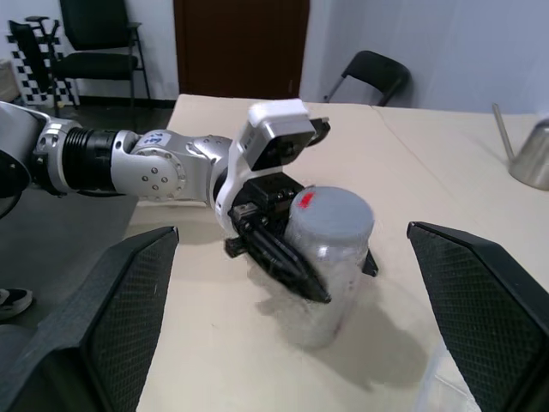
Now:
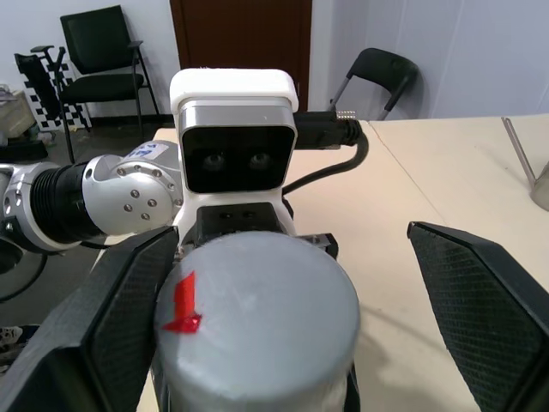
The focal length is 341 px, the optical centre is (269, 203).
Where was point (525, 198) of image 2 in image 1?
[504, 173]
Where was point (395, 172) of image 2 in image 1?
[395, 146]
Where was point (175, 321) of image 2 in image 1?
moved
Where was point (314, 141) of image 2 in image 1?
moved
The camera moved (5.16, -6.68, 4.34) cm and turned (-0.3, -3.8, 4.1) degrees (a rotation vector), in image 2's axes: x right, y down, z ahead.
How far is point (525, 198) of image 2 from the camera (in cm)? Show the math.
In image 1: (504, 173)
Lens distortion: small
Corrected for the turn = (504, 173) rotated by (0.3, 3.8, -4.1) degrees = (536, 151)
Shift in y = 151 - 198 = -47 px
Pixels from centre = 151 - 203 = -52 px
Depth = (focal length * move down - pixels from centre * move ahead) / shift = (341 * (-6.68) - (-52) * 4.34) / (-47) = (-2277.88 - (-225.68)) / (-47) = -2052.2 / (-47) = 43.7 cm
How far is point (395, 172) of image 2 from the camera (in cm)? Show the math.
In image 1: (395, 146)
Lens distortion: small
Corrected for the turn = (395, 146) rotated by (0.3, 3.8, -4.1) degrees = (417, 133)
Shift in y = 133 - 172 = -39 px
Pixels from centre = 133 - 203 = -70 px
Depth = (focal length * move down - pixels from centre * move ahead) / shift = (341 * (-6.68) - (-70) * 4.34) / (-39) = (-2277.88 - (-303.8)) / (-39) = -1974.08 / (-39) = 50.6 cm
